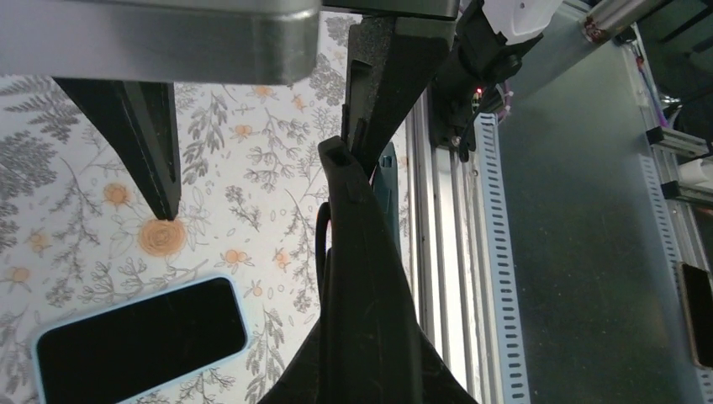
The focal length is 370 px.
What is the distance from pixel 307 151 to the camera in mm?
419

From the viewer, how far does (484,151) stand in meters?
0.523

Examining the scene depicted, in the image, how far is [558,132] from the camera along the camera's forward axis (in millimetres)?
602

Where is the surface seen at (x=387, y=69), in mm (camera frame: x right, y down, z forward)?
(9, -40, 110)

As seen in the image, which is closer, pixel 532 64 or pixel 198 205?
pixel 198 205

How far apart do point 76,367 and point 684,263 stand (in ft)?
2.820

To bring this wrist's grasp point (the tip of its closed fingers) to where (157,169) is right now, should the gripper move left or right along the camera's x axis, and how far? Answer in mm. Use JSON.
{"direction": "left", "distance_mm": 69}

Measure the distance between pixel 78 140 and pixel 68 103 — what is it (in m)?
0.039

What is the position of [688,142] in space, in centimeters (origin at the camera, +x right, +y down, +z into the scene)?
(65.7, -11.6, 71.6)

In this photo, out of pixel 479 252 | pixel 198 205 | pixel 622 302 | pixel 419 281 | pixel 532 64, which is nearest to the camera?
pixel 198 205

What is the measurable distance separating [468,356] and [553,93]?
473 mm

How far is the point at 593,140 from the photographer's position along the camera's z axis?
63.3cm

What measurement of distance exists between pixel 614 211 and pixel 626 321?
174 millimetres

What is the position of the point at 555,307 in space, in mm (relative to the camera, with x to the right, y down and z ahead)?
(265, 143, 486)

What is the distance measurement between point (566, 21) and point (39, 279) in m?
0.902

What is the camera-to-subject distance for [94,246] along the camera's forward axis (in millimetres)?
313

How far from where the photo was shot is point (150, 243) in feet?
1.084

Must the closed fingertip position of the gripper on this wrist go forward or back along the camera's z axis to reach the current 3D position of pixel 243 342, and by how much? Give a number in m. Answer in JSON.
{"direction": "forward", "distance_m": 0.230}

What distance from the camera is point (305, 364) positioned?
0.066 metres

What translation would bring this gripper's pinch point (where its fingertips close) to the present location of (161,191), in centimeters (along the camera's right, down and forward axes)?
(-7.1, -3.8, 3.2)

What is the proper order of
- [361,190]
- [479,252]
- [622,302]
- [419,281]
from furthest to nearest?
[622,302], [479,252], [419,281], [361,190]

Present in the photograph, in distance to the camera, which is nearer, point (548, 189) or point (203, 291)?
point (203, 291)

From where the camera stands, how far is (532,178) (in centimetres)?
54.5

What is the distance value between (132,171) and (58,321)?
26.4cm

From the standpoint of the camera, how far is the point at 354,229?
0.083 meters

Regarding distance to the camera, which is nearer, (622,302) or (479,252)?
(479,252)

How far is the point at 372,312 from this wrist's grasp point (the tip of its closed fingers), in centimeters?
3.3
